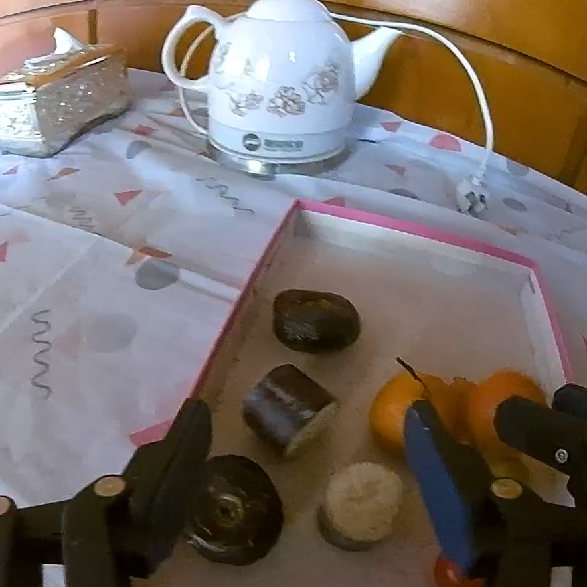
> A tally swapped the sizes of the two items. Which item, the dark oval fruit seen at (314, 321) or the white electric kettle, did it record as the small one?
the white electric kettle
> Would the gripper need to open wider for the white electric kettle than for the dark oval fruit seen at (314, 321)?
yes
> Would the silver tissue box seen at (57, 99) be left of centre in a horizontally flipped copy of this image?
no
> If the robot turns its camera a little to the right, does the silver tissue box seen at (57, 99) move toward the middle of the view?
no
